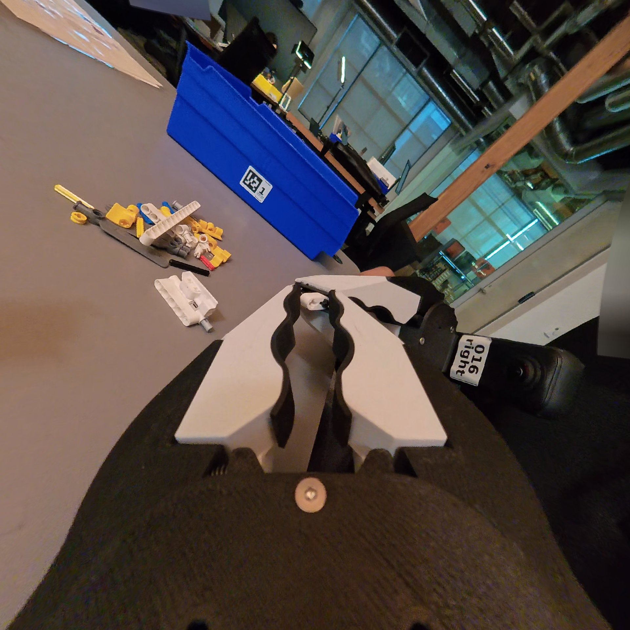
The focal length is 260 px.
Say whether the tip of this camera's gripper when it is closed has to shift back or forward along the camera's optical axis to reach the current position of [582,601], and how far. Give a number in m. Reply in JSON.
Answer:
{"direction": "back", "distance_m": 0.111}

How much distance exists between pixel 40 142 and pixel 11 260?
130 mm

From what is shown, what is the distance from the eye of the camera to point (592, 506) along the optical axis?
0.537 feet

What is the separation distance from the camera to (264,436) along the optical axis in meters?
0.07

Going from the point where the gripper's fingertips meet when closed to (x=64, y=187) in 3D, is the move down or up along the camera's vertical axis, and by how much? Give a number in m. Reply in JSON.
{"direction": "up", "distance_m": 0.074}

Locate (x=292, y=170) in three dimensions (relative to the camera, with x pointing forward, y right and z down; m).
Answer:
(0.351, -0.030, -0.193)

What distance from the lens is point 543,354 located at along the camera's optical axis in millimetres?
166

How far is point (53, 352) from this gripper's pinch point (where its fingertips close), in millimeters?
126

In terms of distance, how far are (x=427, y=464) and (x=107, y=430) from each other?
0.13m

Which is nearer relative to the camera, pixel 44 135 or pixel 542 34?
pixel 44 135

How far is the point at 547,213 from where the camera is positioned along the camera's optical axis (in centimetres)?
416.4

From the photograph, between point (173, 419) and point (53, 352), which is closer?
point (173, 419)

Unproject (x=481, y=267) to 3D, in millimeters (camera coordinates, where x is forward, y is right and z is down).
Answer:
(4830, 3037, -872)

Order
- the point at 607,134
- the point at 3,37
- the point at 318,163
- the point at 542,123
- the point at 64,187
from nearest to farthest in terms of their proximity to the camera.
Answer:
the point at 64,187
the point at 3,37
the point at 318,163
the point at 542,123
the point at 607,134

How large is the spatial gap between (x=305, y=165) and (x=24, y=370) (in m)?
0.34

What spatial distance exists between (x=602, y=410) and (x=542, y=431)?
4.1cm

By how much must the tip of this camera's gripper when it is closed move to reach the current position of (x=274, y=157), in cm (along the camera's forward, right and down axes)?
(19.4, -5.3, -19.3)

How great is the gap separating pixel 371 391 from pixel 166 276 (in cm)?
17.9

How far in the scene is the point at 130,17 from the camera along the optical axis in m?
1.79

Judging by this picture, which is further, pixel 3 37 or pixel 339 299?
pixel 3 37

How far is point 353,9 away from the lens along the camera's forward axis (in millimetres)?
4741

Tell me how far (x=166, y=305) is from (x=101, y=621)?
6.46 inches

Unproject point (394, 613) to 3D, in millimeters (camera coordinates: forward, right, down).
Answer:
(38, 11, 43)

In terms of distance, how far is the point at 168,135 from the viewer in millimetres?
360

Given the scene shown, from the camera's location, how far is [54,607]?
0.04 m

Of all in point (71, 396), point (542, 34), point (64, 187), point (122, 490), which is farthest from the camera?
point (542, 34)

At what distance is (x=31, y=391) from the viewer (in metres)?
0.11
